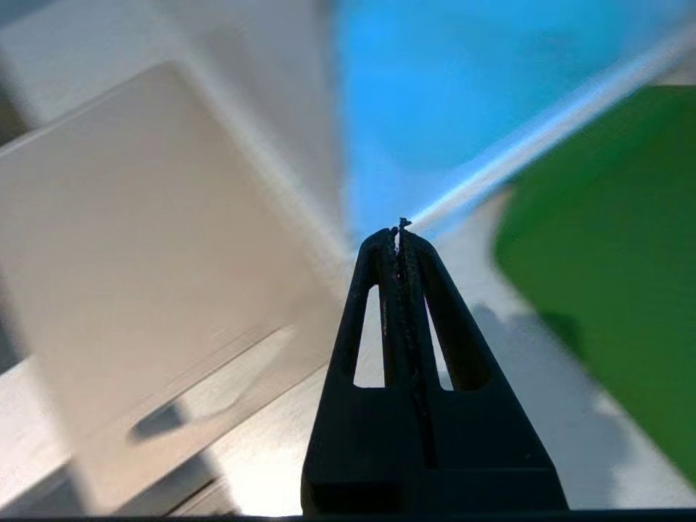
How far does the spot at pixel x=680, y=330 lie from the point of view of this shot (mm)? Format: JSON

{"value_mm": 404}

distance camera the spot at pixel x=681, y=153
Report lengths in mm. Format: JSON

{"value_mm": 467}

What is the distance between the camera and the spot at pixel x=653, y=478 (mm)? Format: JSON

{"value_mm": 368}

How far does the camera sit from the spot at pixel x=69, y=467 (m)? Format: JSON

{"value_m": 0.413}

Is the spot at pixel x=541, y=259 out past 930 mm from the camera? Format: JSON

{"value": false}

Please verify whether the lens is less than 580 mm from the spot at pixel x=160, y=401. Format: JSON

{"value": true}

